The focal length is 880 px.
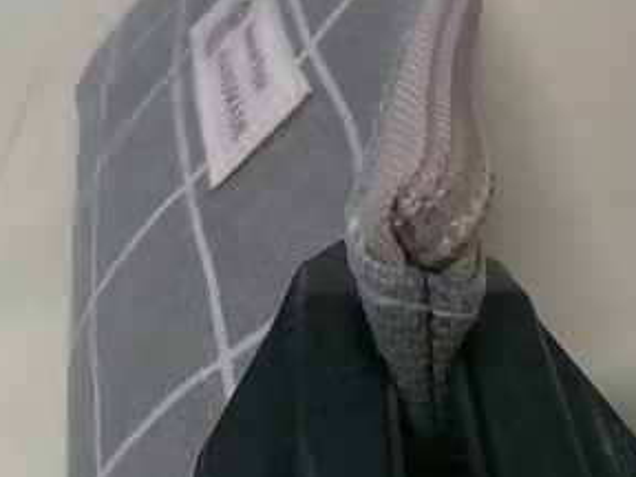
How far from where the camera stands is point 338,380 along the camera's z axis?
6.9 centimetres

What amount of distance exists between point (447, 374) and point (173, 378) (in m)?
0.08

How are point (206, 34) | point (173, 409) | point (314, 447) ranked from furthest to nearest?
1. point (206, 34)
2. point (173, 409)
3. point (314, 447)

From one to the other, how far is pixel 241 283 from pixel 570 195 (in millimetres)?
52

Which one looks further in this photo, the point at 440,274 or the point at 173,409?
the point at 173,409

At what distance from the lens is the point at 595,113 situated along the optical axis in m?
0.13

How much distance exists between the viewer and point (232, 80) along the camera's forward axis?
0.17m

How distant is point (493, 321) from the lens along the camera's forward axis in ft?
0.24

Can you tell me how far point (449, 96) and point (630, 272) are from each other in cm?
4.2

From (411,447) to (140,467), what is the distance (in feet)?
0.26

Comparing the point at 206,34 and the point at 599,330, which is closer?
the point at 599,330

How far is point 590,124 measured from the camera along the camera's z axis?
130 millimetres

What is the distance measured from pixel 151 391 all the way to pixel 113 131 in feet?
0.29

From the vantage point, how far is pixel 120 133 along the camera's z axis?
0.21 metres

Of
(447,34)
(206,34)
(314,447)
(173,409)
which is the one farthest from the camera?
(206,34)

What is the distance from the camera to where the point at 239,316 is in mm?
135

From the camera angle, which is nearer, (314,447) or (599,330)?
(314,447)

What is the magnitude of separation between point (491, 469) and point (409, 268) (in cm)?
1.7

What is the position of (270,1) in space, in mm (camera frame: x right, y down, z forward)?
(-9, -47, 170)

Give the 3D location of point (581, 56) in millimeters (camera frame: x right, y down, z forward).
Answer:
(42, -29, 138)

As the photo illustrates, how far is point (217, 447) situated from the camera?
68 millimetres

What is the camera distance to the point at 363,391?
68 mm

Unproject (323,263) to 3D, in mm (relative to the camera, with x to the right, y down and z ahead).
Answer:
(1, 2, 80)
